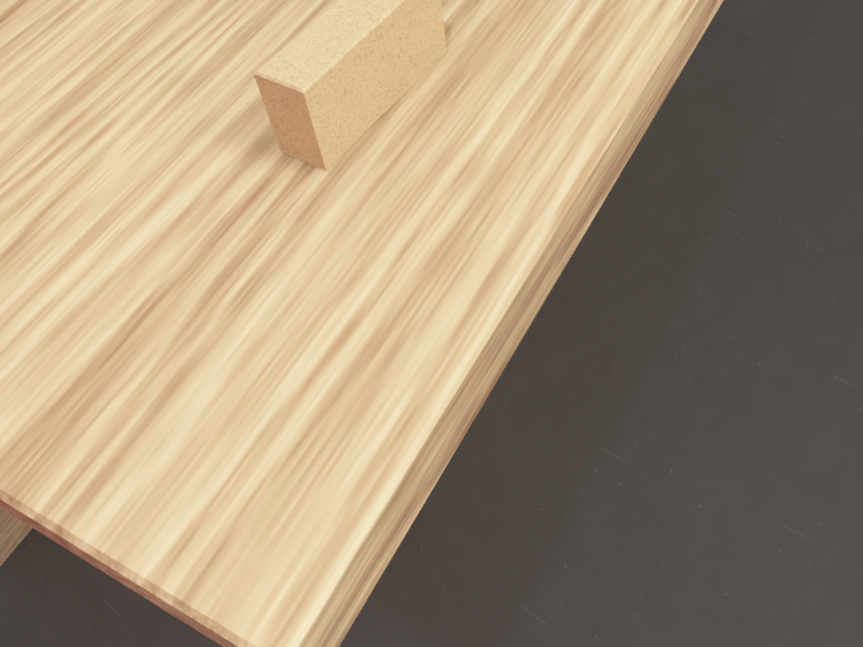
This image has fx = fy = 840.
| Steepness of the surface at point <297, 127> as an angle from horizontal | 90° |
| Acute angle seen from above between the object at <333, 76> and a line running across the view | 55° |
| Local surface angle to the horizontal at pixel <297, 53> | 0° |
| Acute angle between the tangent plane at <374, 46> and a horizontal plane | 90° |
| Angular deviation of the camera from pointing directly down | 37° |
